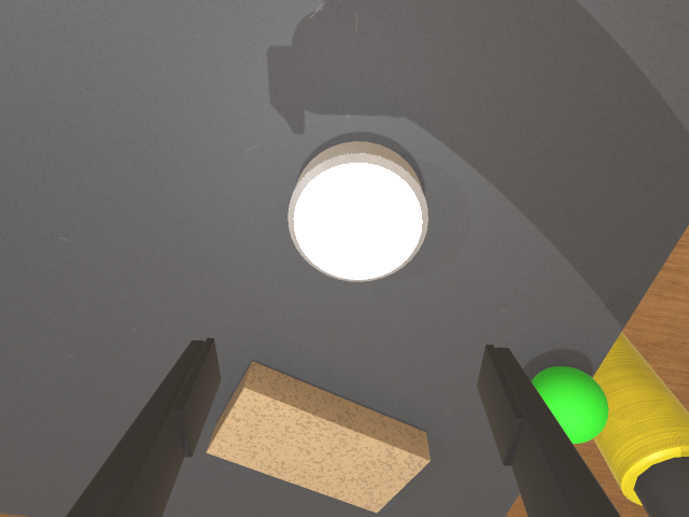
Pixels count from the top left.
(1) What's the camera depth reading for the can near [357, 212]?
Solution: Roughly 252 mm
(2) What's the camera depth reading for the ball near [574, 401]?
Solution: Roughly 306 mm
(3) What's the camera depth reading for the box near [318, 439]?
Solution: Roughly 359 mm
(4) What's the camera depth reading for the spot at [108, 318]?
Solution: Roughly 343 mm
